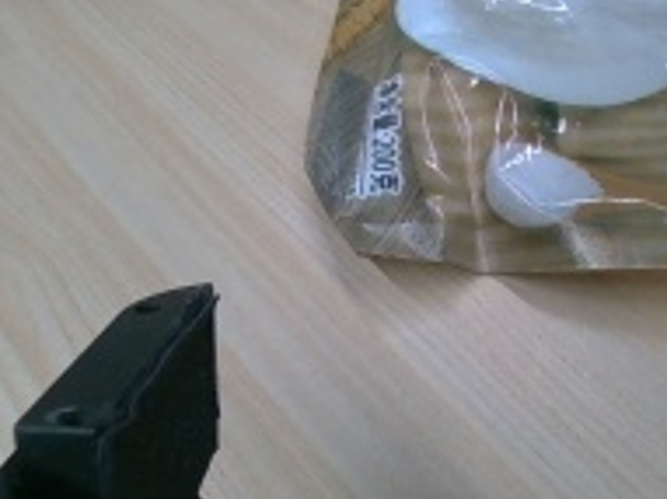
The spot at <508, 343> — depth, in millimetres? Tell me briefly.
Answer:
The camera is separated from the spot at <508, 343> by 165 millimetres.
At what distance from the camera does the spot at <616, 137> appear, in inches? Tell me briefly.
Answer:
In camera coordinates, the spot at <616, 137> has a depth of 6.9 inches.
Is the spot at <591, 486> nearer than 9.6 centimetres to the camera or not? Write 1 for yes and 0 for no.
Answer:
0
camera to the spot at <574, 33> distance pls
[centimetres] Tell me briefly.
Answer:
The spot at <574, 33> is at a depth of 18.8 centimetres.
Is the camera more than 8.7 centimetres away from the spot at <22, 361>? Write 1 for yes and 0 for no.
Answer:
1
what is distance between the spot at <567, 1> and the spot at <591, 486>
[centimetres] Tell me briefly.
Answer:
Measured point to point, the spot at <567, 1> and the spot at <591, 486> are 12.1 centimetres apart.
